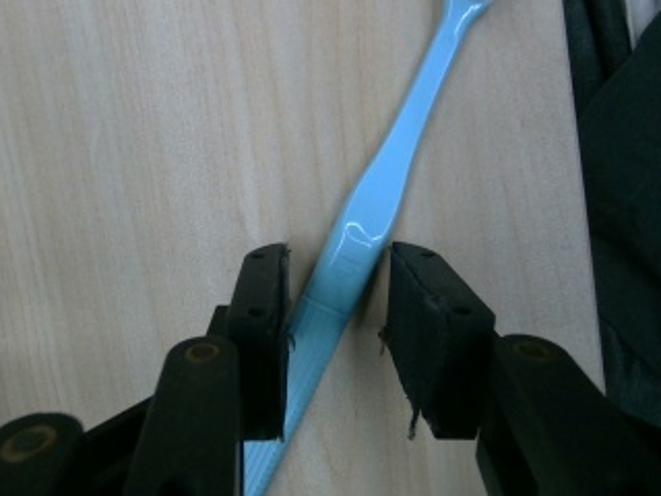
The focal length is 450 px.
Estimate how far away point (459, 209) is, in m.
0.11
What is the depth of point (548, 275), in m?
0.11
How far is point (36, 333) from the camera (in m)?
0.12
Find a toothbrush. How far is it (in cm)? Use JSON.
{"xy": [356, 242], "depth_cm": 10.9}
